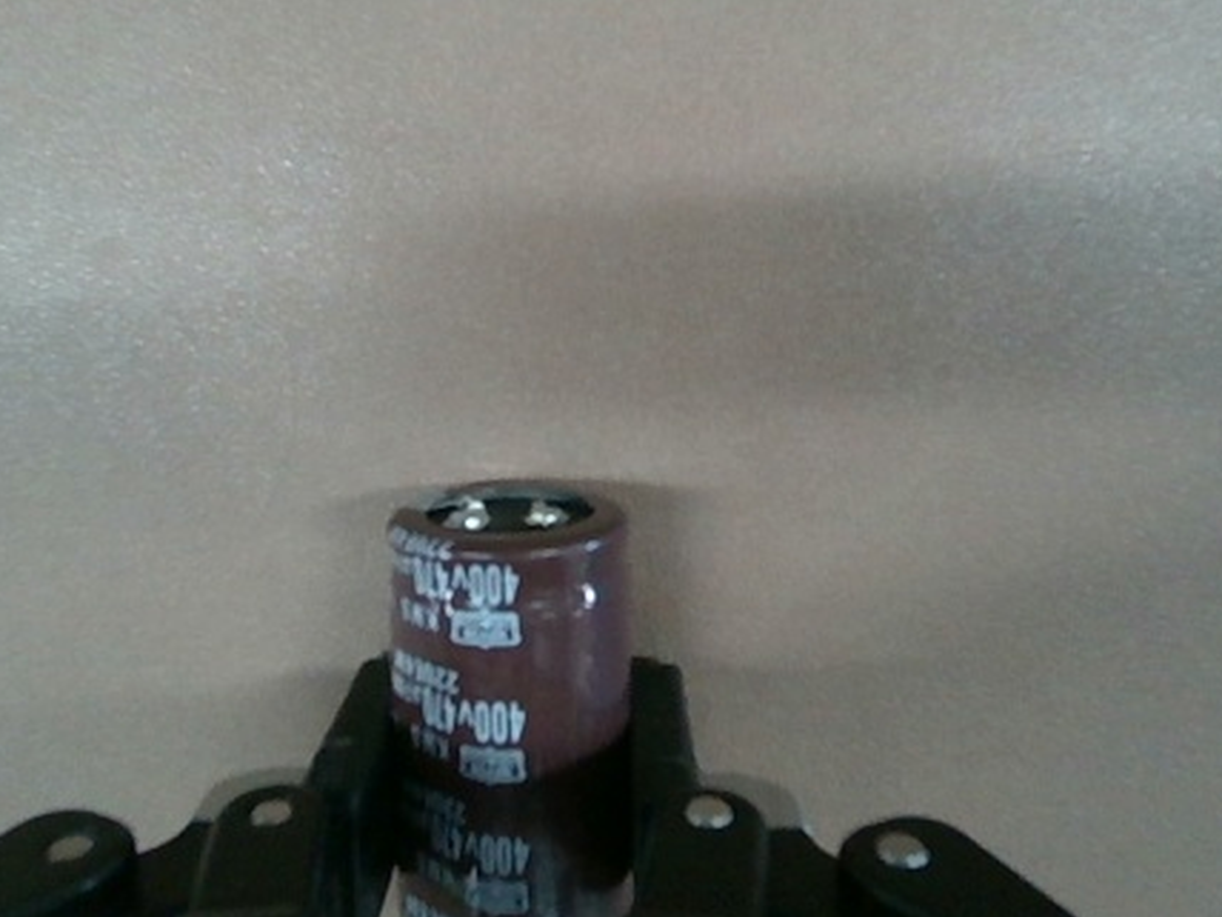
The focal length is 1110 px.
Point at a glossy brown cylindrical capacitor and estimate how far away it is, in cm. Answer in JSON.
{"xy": [509, 569], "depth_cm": 13.0}
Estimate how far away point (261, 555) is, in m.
0.161
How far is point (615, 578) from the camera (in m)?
0.137
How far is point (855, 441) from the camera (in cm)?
15.8
